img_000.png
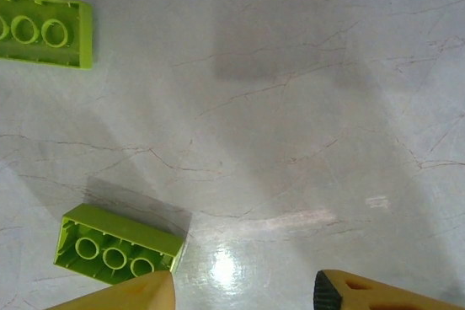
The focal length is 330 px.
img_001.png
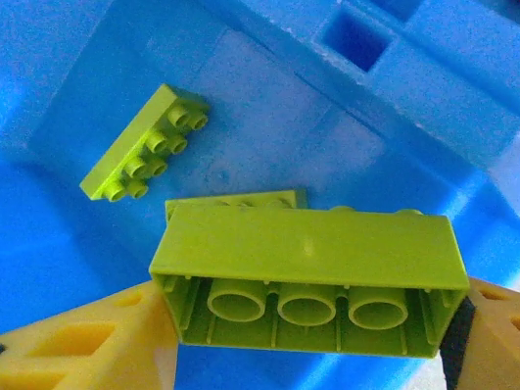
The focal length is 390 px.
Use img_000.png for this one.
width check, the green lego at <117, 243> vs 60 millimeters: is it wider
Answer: no
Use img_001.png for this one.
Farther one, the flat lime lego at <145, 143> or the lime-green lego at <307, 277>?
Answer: the flat lime lego
